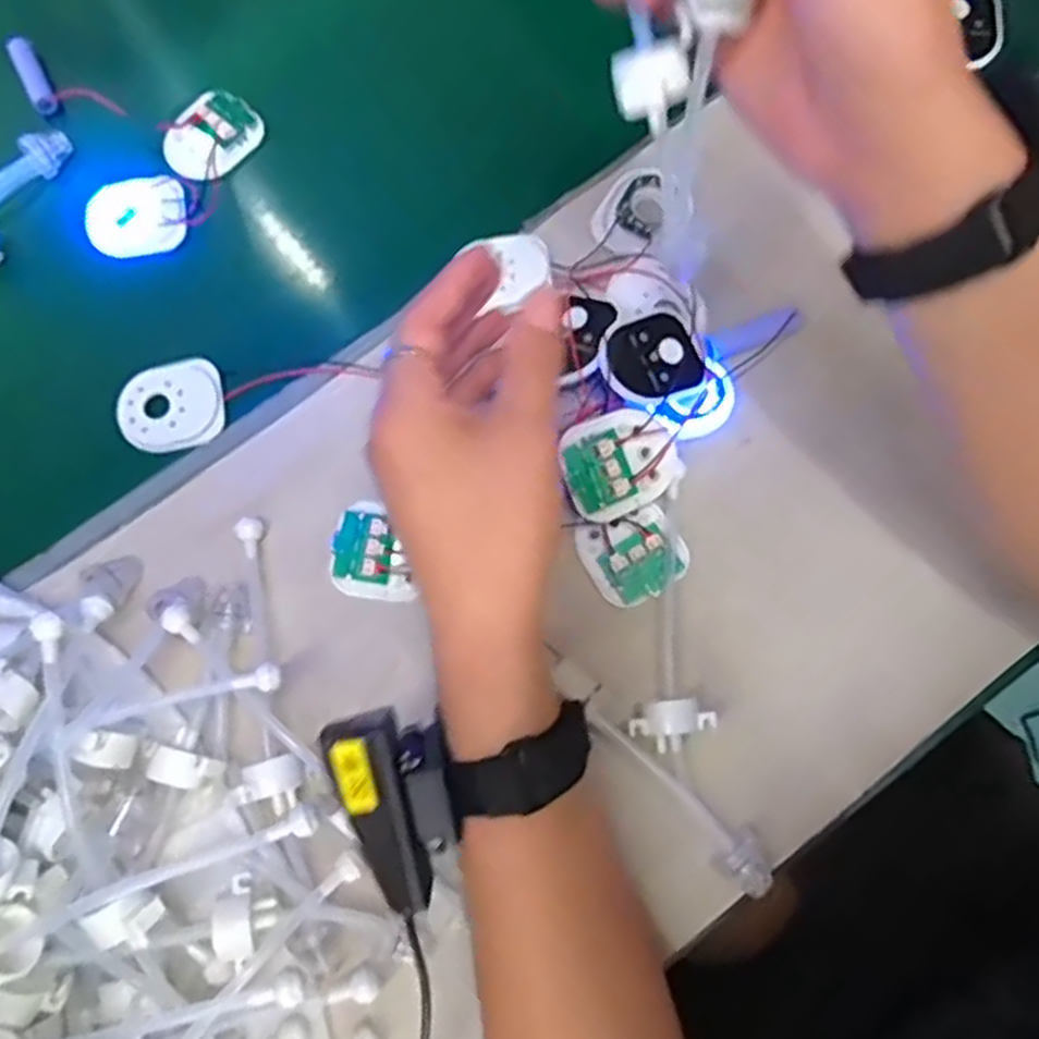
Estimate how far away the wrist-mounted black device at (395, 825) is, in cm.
30.4
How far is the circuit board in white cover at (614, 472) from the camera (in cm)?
40.9
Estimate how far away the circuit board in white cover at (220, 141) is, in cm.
49.7
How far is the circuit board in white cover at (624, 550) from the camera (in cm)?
41.8
